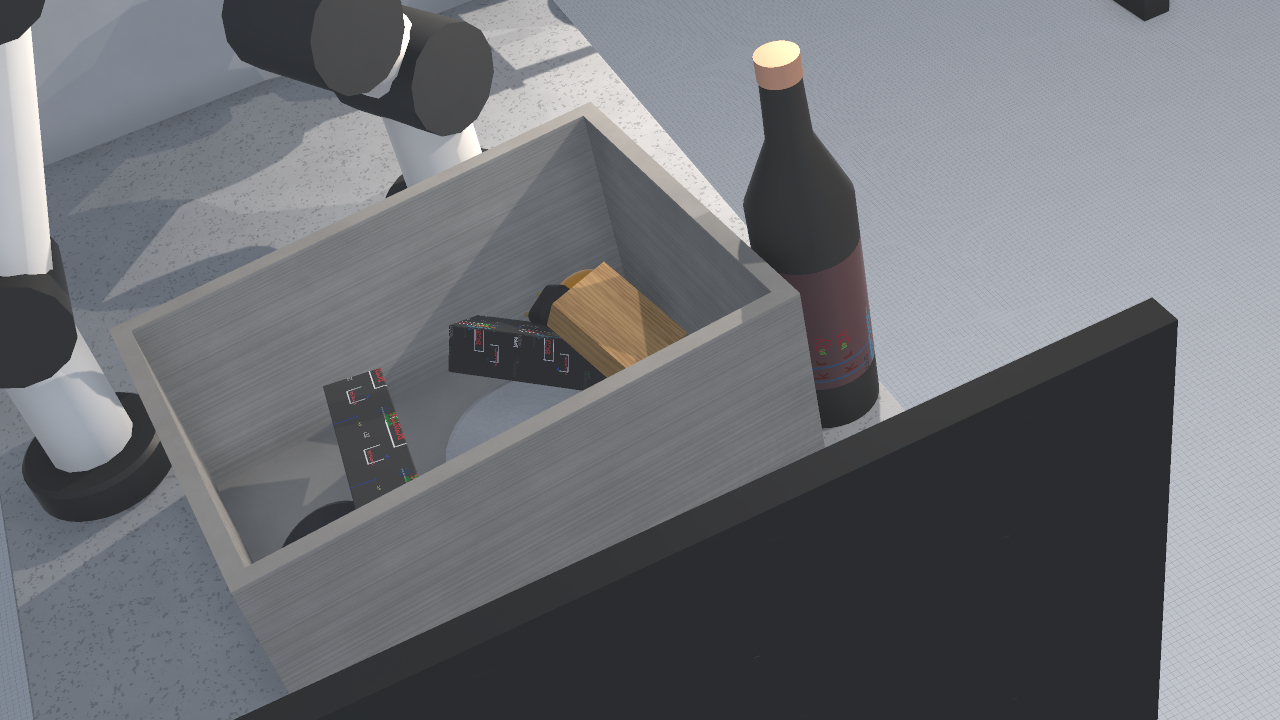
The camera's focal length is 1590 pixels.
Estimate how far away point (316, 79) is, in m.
1.21
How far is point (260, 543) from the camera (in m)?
1.19
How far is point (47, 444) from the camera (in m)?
1.23
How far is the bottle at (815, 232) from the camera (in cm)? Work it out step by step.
Real size: about 7.3 cm
Edges: (750, 242), (858, 226)
Size in the image = sqrt((858 - 750)^2 + (242 - 226)^2) = 109 px
Distance from the camera = focal length * real size / size in the image = 1590 * 7.3 / 109 = 106.5 cm
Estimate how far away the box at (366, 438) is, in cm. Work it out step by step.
Real size: about 4.4 cm
Edges: (339, 447), (400, 427)
Size in the image = sqrt((400 - 339)^2 + (447 - 427)^2) = 64 px
Distance from the camera = focal length * real size / size in the image = 1590 * 4.4 / 64 = 109.3 cm
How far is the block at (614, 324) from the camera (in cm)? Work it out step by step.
Real size: about 6.1 cm
Edges: (585, 358), (642, 294)
Size in the image = sqrt((642 - 585)^2 + (358 - 294)^2) = 86 px
Distance from the camera = focal length * real size / size in the image = 1590 * 6.1 / 86 = 112.8 cm
